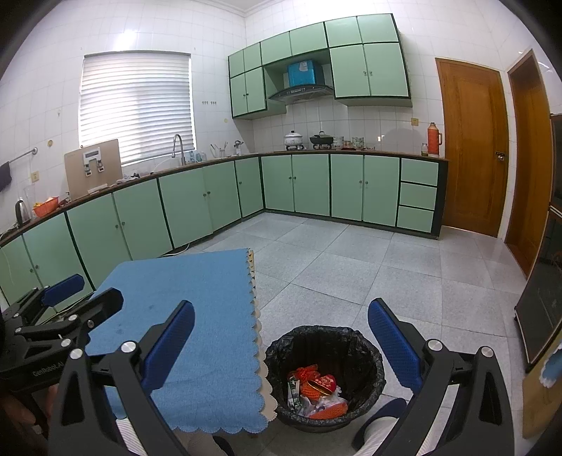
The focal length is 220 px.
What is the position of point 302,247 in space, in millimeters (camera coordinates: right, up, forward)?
(186, -74, 1872)

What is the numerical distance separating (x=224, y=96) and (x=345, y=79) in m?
1.716

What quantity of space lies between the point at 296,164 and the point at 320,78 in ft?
4.036

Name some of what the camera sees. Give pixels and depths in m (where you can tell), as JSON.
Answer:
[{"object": "black-lined bin", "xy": [324, 337], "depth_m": 0.622}, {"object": "blue tablecloth", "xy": [196, 301]}]

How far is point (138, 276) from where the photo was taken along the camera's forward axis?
60.5 cm

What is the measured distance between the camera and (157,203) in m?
1.642

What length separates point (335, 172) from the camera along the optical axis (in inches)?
83.23

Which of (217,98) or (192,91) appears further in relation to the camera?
(217,98)

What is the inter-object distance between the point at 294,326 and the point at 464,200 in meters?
2.355

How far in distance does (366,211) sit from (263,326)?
62.21 inches

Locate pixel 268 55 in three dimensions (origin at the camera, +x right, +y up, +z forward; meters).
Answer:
(-0.161, 2.330, 2.001)

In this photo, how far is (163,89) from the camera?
1785mm

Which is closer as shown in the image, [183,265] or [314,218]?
[183,265]

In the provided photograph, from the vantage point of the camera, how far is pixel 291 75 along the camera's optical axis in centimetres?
213.6

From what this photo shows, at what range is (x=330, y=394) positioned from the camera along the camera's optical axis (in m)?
0.542

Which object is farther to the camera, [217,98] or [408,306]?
[217,98]

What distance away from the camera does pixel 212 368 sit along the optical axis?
306mm

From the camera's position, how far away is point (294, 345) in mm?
610
